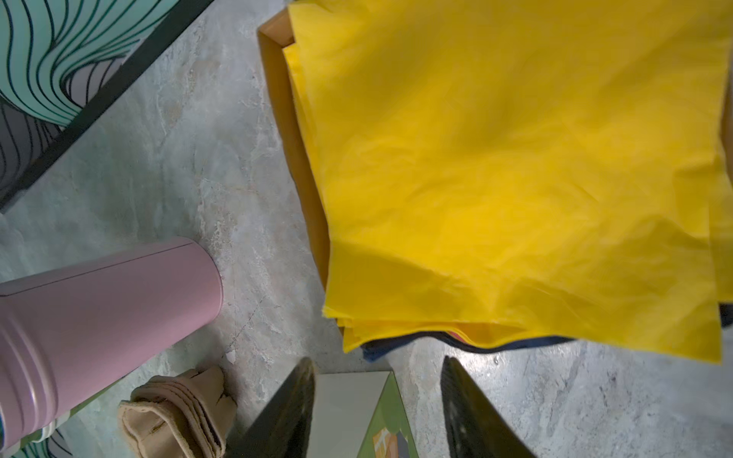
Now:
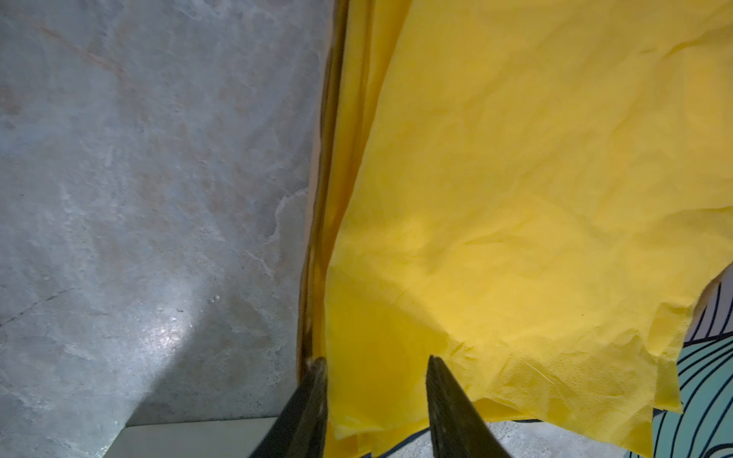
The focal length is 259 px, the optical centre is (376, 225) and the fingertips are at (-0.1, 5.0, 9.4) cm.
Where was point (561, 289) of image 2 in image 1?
[515, 204]
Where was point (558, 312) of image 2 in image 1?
[528, 225]
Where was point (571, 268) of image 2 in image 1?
[513, 182]
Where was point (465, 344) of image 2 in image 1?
[452, 277]
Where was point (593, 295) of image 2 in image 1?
[564, 198]
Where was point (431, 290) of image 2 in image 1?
[394, 240]
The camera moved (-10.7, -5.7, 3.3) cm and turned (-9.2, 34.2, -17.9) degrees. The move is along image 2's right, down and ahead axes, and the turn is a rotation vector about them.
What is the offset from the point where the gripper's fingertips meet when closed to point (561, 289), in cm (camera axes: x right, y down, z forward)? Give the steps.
In image 1: (515, 204)
Lens distortion: small
Corrected for the turn = (515, 204) rotated by (9.2, -34.2, 17.9) degrees = (358, 182)
Disparity in x = 358 - 561 = -203 px
Pixels from centre = 358 - 376 = -18 px
Depth = (focal length * move right - pixels from centre * move ahead) / disparity = (259 * (-10.7) - (-18) * 3.3) / (-203) = (-2771.3 - (-59.4)) / (-203) = -2711.9 / (-203) = 13.4 cm
Right of the camera ≈ 9.6 cm
Down from the camera ≈ 3.1 cm
Offset = (right, down, depth) - fingertips = (9.6, 3.1, 13.4) - (-0.1, 5.0, 9.4) = (9.7, -1.9, 4.0) cm
If I closed now, would that point be between the fingertips? no
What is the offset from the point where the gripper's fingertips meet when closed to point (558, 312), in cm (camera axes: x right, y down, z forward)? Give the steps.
In image 1: (528, 225)
Lens distortion: small
Corrected for the turn = (528, 225) rotated by (9.2, -34.2, 17.9) degrees = (361, 204)
Disparity in x = 361 - 558 = -197 px
Pixels from centre = 361 - 376 = -15 px
Depth = (focal length * move right - pixels from centre * move ahead) / disparity = (259 * (-10.7) - (-15) * 3.3) / (-197) = (-2771.3 - (-49.5)) / (-197) = -2721.8 / (-197) = 13.8 cm
Right of the camera ≈ 9.7 cm
Down from the camera ≈ 4.4 cm
Offset = (right, down, depth) - fingertips = (9.7, 4.4, 13.8) - (-0.1, 5.0, 9.4) = (9.8, -0.6, 4.4) cm
If I closed now, would that point be between the fingertips? no
